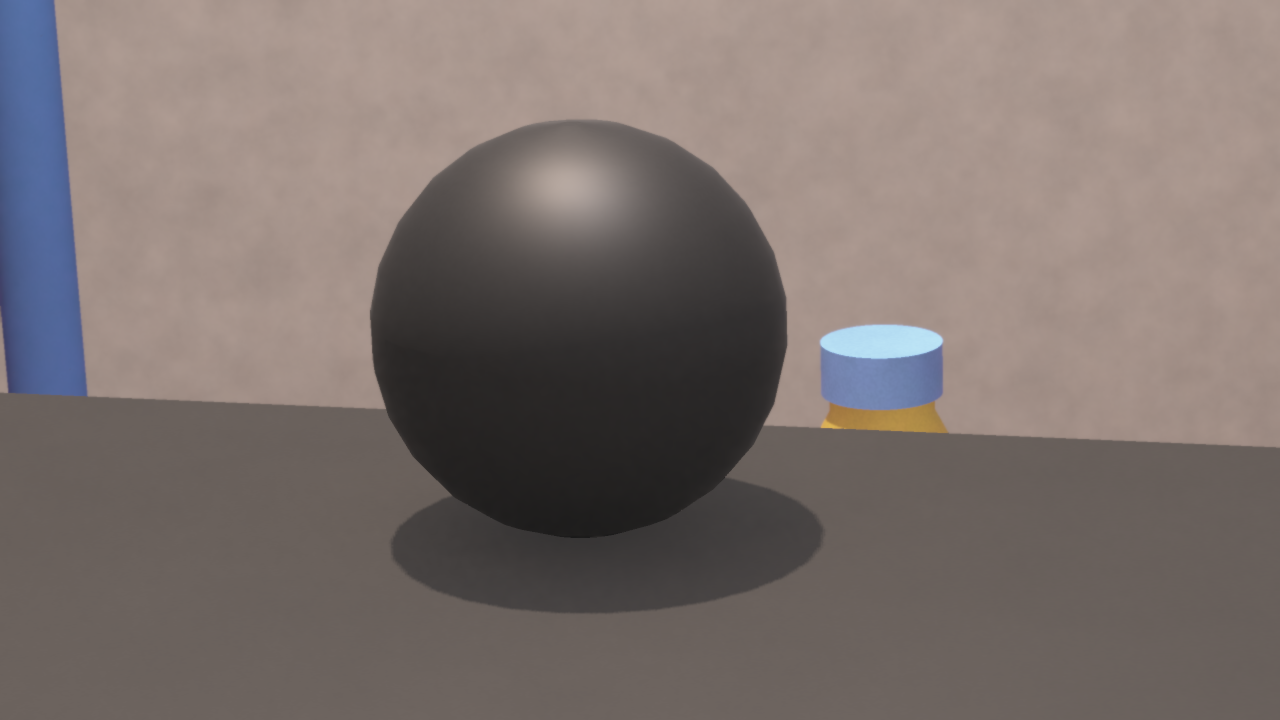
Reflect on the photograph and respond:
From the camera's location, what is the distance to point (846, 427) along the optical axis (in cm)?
80.0

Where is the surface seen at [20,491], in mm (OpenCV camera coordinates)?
(-106, 23, 561)

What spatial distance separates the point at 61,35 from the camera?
329.2 centimetres

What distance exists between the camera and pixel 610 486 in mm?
502

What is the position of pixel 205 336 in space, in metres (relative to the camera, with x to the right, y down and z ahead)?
(-0.447, -0.024, 3.375)

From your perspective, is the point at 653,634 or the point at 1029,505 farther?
the point at 1029,505

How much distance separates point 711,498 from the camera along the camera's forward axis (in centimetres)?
54.5

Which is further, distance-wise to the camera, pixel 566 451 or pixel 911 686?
pixel 566 451

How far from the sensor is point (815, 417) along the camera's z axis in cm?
337.4

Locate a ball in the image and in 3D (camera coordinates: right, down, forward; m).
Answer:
[578,328], at (-0.009, -0.005, 0.491)

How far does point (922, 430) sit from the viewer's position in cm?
79.9

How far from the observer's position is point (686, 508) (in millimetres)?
541

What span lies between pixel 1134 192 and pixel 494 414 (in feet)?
9.357

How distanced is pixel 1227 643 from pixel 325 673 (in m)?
0.131

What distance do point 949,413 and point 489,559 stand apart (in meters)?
2.868

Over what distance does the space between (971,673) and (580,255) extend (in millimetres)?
86

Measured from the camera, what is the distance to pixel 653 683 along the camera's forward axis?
46.7 centimetres
